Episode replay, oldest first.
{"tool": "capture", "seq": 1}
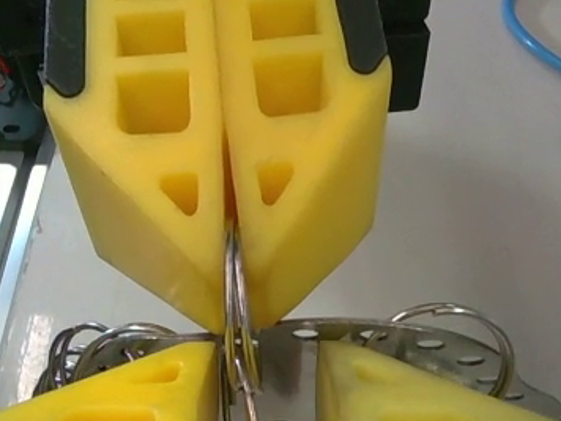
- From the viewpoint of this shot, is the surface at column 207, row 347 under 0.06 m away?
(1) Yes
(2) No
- 2
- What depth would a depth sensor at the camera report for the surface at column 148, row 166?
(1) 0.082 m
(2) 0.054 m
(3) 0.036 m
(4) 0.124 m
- 1
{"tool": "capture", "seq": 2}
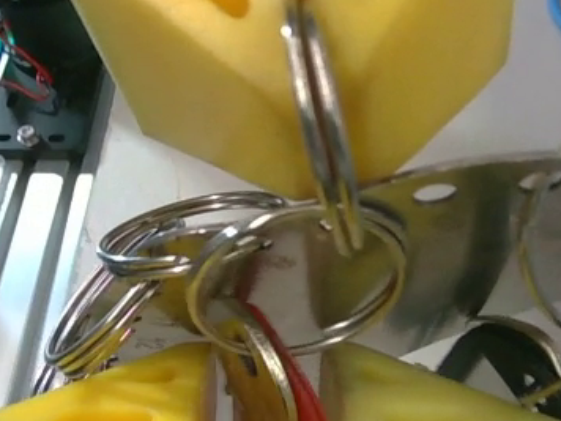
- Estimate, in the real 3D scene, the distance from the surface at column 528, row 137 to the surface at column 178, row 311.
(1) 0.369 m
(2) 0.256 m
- 1
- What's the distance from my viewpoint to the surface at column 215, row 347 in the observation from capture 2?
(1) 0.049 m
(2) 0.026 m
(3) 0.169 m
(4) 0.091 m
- 4
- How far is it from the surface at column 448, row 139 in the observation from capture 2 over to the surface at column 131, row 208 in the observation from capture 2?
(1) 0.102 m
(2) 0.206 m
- 2
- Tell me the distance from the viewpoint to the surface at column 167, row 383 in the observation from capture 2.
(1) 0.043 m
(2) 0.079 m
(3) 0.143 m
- 2
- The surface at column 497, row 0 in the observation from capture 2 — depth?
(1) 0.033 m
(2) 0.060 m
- 2
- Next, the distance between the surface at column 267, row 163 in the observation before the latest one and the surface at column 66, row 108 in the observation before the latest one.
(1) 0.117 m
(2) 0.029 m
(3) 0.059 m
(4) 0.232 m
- 2
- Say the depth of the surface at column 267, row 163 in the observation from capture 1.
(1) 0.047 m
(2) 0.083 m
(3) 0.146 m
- 2
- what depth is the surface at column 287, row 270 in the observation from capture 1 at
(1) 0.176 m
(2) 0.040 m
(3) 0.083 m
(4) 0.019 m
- 3
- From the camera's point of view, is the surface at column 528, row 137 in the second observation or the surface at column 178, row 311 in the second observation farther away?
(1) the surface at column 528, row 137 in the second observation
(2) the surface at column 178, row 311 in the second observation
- 1
